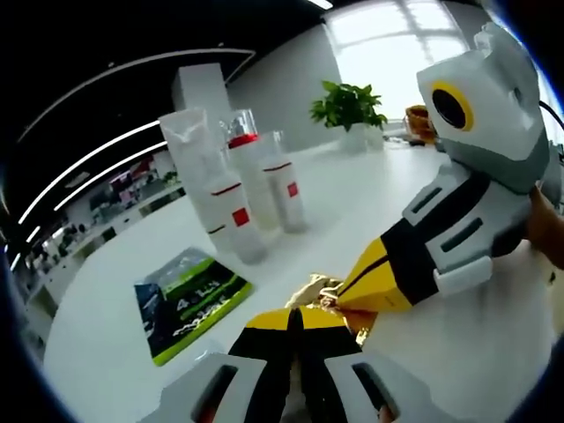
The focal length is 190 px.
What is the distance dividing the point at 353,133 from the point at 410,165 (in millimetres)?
382

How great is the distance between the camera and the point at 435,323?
77 millimetres

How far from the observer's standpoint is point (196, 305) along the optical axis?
0.145m

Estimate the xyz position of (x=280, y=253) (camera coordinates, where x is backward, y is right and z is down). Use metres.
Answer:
(-0.200, -0.011, 0.033)

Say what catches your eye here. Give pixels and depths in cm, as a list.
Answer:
- crinkled gold foil sachet (319, 291): 13.6 cm
- white counter (352, 198): 28.7 cm

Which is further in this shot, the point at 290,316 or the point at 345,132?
the point at 345,132

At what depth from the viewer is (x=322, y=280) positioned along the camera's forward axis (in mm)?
141

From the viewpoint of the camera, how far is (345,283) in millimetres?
118

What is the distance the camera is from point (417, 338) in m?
0.075

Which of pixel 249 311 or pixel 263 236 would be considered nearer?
pixel 249 311

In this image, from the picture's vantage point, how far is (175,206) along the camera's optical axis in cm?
66.0

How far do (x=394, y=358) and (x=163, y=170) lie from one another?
5312 millimetres

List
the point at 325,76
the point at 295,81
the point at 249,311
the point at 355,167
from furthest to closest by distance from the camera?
the point at 295,81, the point at 325,76, the point at 355,167, the point at 249,311

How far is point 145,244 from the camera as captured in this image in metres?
0.343

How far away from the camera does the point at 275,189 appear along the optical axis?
21.4cm

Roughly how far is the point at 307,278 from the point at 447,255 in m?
0.114

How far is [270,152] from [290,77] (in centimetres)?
285.5

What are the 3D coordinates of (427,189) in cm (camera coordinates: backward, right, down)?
(-10.3, 9.5, -2.3)
